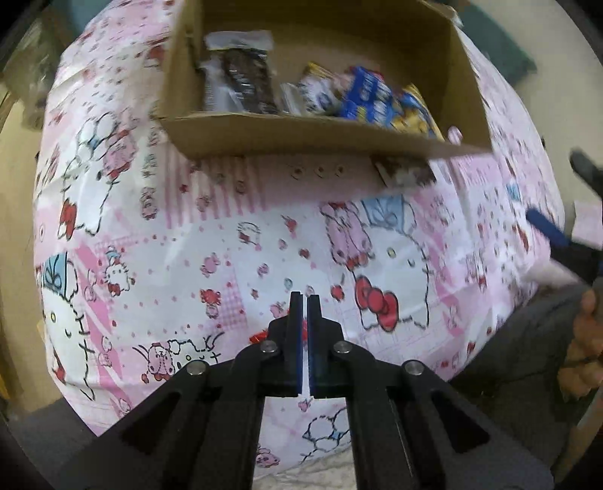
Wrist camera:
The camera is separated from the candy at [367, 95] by 16.6 cm.
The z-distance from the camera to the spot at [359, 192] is 21.5 cm.
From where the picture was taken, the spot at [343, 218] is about 20.4 cm away.
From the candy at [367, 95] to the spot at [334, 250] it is 13.8 cm.
